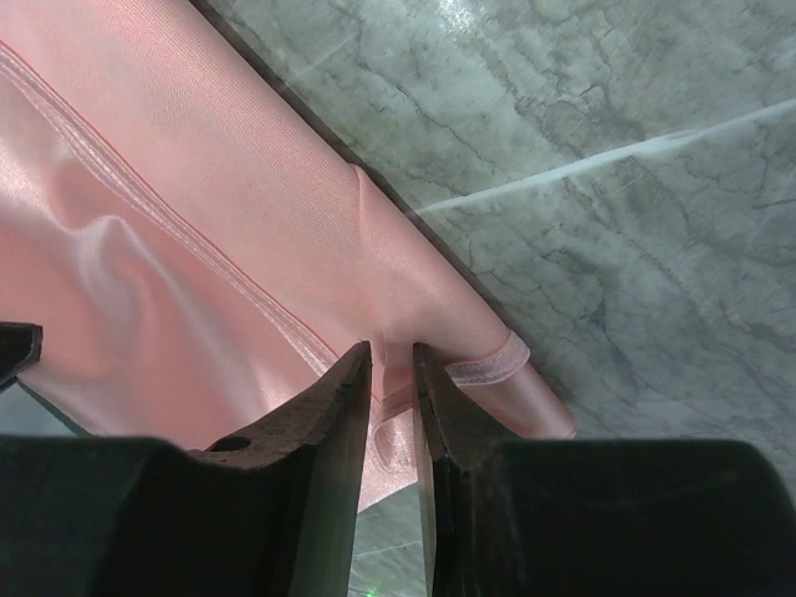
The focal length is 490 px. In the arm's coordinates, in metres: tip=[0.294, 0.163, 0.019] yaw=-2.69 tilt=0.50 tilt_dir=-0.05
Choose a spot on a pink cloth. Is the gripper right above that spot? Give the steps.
Pink cloth: pixel (197, 254)
Spot straight below the gripper: (394, 351)
Error right in the image: about -0.078 m
Error up in the image: about 0.014 m
Image right, in the arm's axes = (cos(yaw), sin(yaw)) = (cos(-2.69), sin(-2.69)) = (-0.900, -0.436)
Image up, in the arm's axes = (-sin(yaw), cos(yaw)) = (0.436, -0.900)
Move = error right * image right + error up * image up = -0.078 * (-0.900, -0.436) + 0.014 * (0.436, -0.900) = (0.076, 0.021) m
Goal = tip + move = (0.294, 0.163) + (0.076, 0.021) = (0.370, 0.184) m
Distance to move = sqrt(0.076^2 + 0.021^2) = 0.079 m
Lined up (within 0.02 m)? 0.079 >= 0.02, so no
